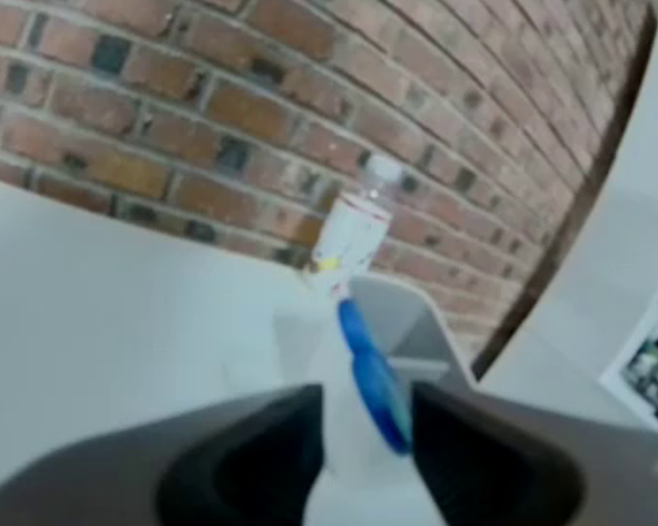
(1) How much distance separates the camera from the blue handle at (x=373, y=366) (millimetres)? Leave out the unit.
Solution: 105
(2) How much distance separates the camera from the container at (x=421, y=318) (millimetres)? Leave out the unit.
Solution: 235
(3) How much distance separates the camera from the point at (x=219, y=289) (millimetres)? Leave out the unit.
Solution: 282
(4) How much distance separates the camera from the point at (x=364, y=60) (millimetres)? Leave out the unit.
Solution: 313
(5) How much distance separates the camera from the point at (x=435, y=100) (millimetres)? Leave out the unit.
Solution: 364
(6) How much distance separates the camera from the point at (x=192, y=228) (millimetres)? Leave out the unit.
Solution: 354
